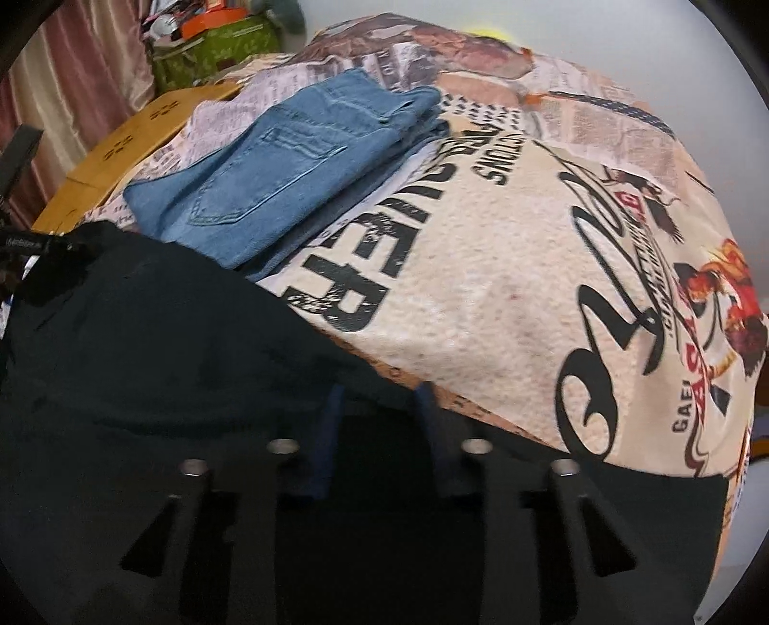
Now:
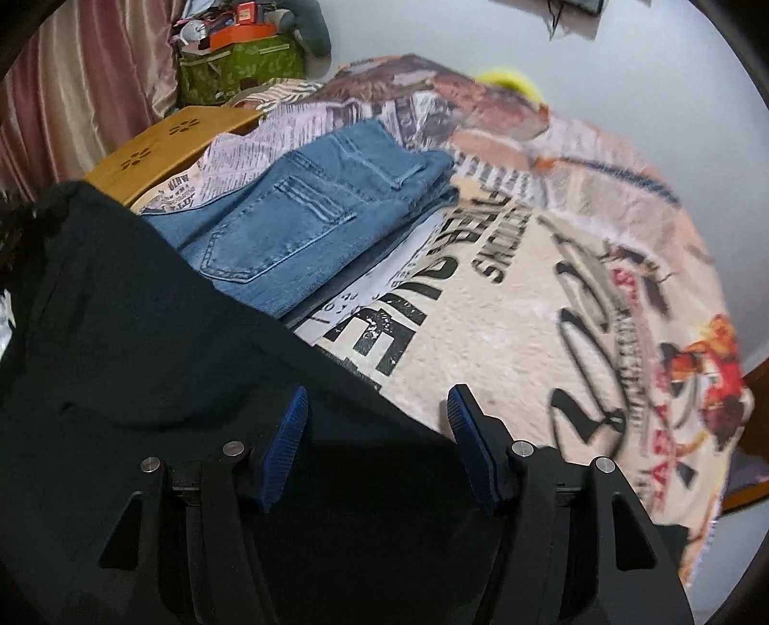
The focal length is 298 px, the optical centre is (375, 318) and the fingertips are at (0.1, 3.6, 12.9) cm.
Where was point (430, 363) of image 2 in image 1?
[441, 260]
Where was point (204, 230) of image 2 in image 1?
[192, 188]
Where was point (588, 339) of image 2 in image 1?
[606, 237]
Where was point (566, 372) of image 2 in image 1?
[591, 269]
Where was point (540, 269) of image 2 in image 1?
[544, 175]
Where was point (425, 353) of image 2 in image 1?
[434, 250]
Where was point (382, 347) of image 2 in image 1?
[385, 250]
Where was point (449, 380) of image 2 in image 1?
[465, 275]
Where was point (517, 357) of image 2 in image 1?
[537, 250]
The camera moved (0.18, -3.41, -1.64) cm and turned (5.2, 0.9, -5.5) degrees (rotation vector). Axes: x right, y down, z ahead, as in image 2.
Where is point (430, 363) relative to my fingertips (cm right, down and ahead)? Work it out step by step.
Match in image 1: (441, 260)
Lens distortion: small
With the camera's turn undone = (441, 260) rotated by (-5.2, -0.9, 5.5) degrees = (439, 294)
Parallax in y = 294 - 363 = -69 px
Pixels from centre = 294 - 318 = -24 px
Depth = (focal length * move down - pixels from centre * move ahead) / parallax = (298 * (-3.41) - (-24) * (-1.64)) / (-69) = (-1016.18 - 39.36) / (-69) = -1055.54 / (-69) = 15.3 cm
Right of the camera = (x - centre x) * depth / focal length = (430 - 375) * 15.3 / 298 = 2.8 cm
Down from the camera = (y - centre y) * depth / focal length = (363 - 318) * 15.3 / 298 = 2.3 cm
Offset = (right, down, depth) - fingertips = (2.8, 2.3, 15.3) - (0.1, 3.6, 12.9) = (2.7, -1.3, 2.4) cm
Between the fingers? no
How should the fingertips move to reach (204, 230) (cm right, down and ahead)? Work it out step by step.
Match in image 1: (192, 188)
Lens distortion: too large to triangulate
Depth ≈ 25.5 cm
Right of the camera ≈ -17.2 cm
Down from the camera ≈ -9.0 cm
Offset = (right, down, depth) - fingertips = (-17.2, -9.0, 25.5) - (0.1, 3.6, 12.9) = (-17.3, -12.6, 12.6) cm
Between the fingers? no
